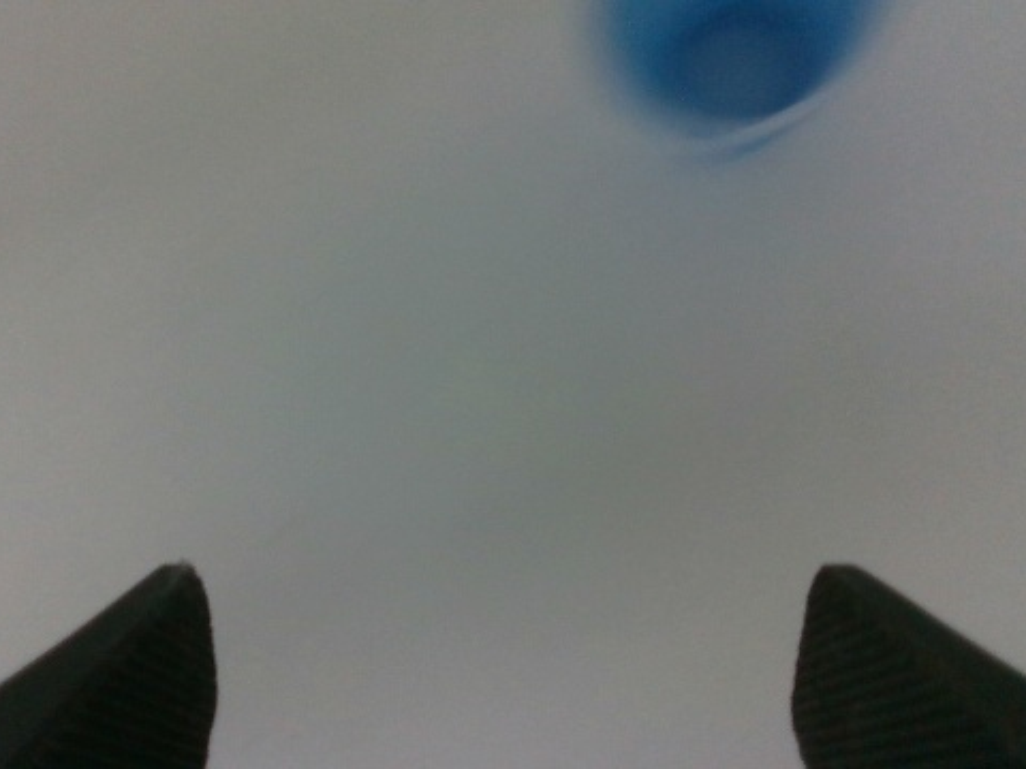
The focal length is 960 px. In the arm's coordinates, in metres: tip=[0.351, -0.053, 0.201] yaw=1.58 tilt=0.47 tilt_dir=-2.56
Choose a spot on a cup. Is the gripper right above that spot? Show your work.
Cup: at (734, 60)
Where the gripper would land: (643, 512)
Gap right in the image ≈ 0.031 m
Gap up in the image ≈ 0.145 m
Image right, in the arm's axes = (cos(yaw), sin(yaw)) = (cos(1.58), sin(1.58)) = (-0.009, 1.000)
Image up, in the arm's axes = (-sin(yaw), cos(yaw)) = (-1.000, -0.009)
Move = gap right × image right + gap up × image up = 0.031 × (-0.009, 1.000) + 0.145 × (-1.000, -0.009) = (-0.145, 0.030) m
Target = tip + move = (0.351, -0.053) + (-0.145, 0.030) = (0.206, -0.023) m
Length of the move = √((-0.145)² + 0.030²) = 0.148 m
Lined up (within 0.02 m)? 0.148 ≥ 0.02, so no
